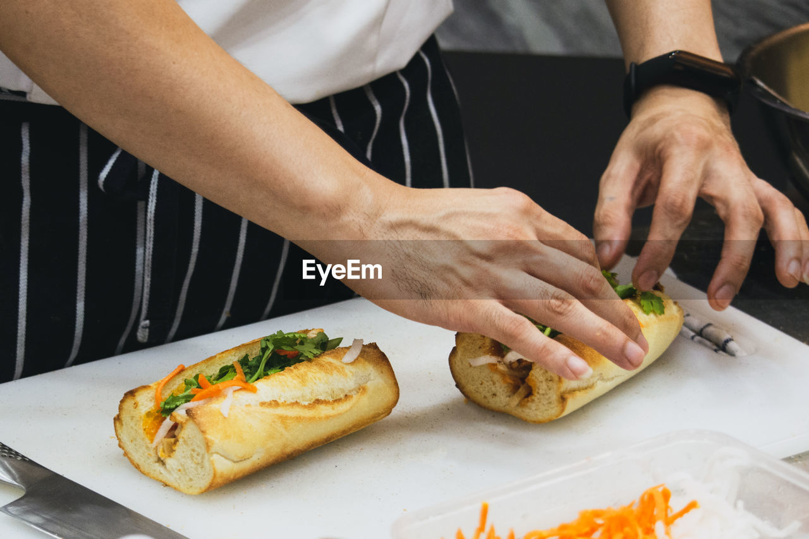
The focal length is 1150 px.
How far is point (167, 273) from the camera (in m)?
0.656
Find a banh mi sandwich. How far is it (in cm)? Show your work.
Location: (253, 407)
Edges: (121, 446), (390, 368)
Span in pixels = √((390 − 121)² + (446 − 368)²) = 280 px
Actual span ≈ 13.8 cm
Distance from the camera = focal length × actual span / span in pixels = 1150 × 13.8 / 280 = 56.7 cm
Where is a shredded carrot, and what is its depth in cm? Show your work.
Location: (221, 387)
Edges: (191, 399), (251, 383)
Span in pixels = √((251 − 191)² + (399 − 383)²) = 62 px
Actual span ≈ 3.0 cm
Distance from the camera = focal length × actual span / span in pixels = 1150 × 3.0 / 62 = 55.6 cm
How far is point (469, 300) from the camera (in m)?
0.562
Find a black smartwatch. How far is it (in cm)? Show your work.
Location: (682, 77)
Edges: (626, 77), (741, 78)
Span in pixels = √((741 − 626)² + (78 − 77)²) = 115 px
Actual span ≈ 7.1 cm
Distance from the camera = focal length × actual span / span in pixels = 1150 × 7.1 / 115 = 71.0 cm
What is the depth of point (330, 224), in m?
0.548
